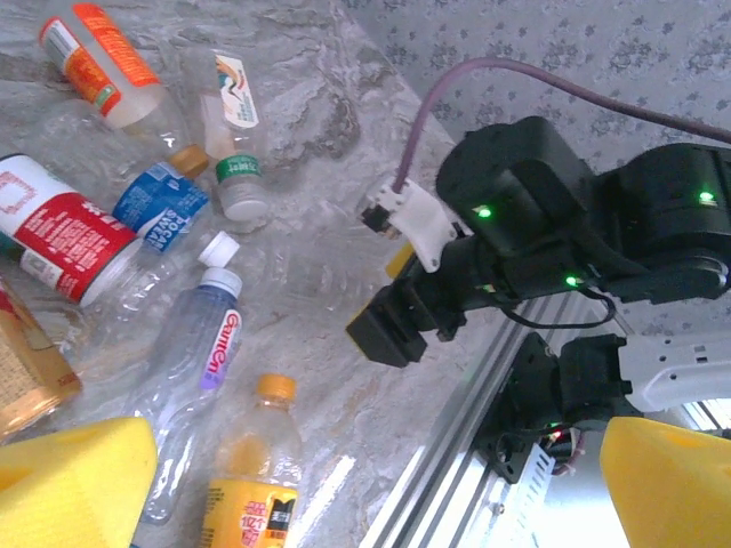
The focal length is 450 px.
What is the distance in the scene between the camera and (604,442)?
0.09 meters

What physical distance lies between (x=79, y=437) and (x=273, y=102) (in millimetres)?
488

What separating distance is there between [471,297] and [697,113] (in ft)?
1.52

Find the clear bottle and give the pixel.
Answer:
(194, 364)

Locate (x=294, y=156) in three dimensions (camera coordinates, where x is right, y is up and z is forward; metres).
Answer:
(-0.085, 0.130, 0.496)

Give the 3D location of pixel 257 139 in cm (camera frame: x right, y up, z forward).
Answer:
(-12.1, 14.4, 47.8)

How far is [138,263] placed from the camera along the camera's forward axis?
318mm

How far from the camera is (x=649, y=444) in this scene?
7.7cm

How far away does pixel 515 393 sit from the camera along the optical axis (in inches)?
20.74

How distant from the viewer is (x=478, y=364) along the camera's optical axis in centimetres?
53.8

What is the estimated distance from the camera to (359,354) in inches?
17.76

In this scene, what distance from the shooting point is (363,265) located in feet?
1.62

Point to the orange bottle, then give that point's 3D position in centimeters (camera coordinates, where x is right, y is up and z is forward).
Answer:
[258,457], at (-7.8, -12.7, 31.0)

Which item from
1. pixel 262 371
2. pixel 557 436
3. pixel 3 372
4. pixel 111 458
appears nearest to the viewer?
pixel 111 458

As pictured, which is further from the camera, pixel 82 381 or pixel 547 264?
pixel 82 381

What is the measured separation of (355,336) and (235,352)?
107mm

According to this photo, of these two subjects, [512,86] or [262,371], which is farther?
[512,86]

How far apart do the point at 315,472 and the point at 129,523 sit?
32.1 centimetres

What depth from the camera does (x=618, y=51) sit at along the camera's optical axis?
1.868 feet
